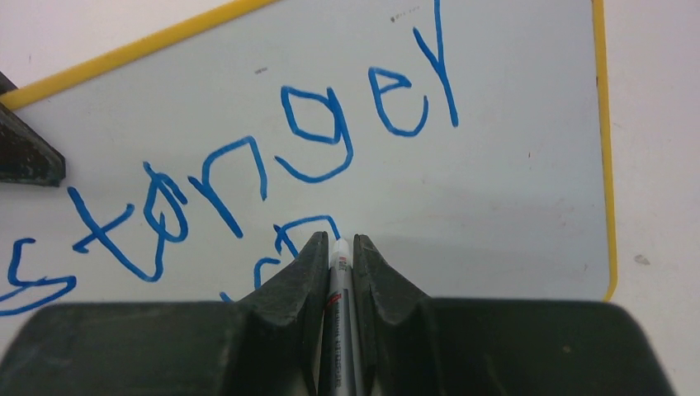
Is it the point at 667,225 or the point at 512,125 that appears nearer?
the point at 512,125

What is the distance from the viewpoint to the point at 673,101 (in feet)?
1.216

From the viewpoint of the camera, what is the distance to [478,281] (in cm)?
21.3

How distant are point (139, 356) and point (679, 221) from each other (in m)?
0.429

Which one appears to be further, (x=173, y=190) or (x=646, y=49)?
(x=646, y=49)

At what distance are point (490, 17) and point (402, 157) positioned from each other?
75 mm

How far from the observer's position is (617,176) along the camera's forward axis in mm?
341

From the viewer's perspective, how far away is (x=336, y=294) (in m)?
0.109

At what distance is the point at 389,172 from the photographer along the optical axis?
0.574 ft

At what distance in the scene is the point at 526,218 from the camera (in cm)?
20.7

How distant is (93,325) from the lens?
0.104ft

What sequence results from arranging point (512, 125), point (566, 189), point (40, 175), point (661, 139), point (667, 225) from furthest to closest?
point (661, 139) > point (667, 225) > point (566, 189) > point (512, 125) > point (40, 175)

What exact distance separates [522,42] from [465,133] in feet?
0.165

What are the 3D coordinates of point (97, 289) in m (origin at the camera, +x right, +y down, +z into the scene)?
(-0.111, 0.041, 0.157)

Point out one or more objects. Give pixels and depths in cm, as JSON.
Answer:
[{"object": "slim grey-and-white marker", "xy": [337, 330], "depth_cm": 9.9}]

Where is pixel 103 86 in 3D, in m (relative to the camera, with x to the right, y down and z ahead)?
(-0.094, -0.043, 0.136)

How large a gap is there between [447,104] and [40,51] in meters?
0.587

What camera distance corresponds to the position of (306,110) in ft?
0.512
